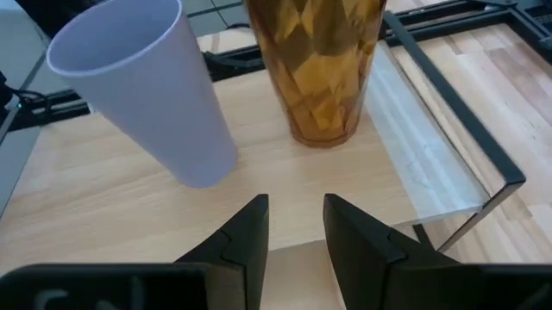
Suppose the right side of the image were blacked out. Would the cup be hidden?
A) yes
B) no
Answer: B) no
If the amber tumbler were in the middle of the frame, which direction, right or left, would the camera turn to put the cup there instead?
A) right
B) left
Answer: B) left
